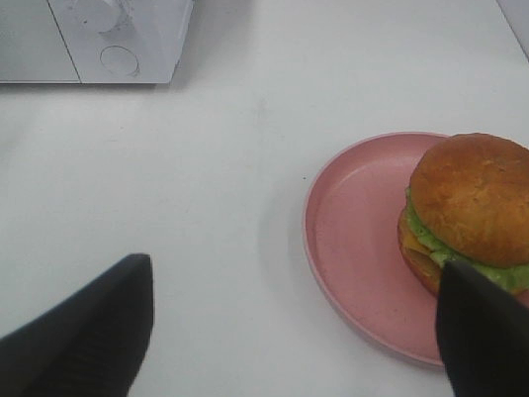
| far object the round button seen at column 119, row 59 vs the burger | the round button |
| width across the round button seen at column 119, row 59 | 3.5 centimeters |
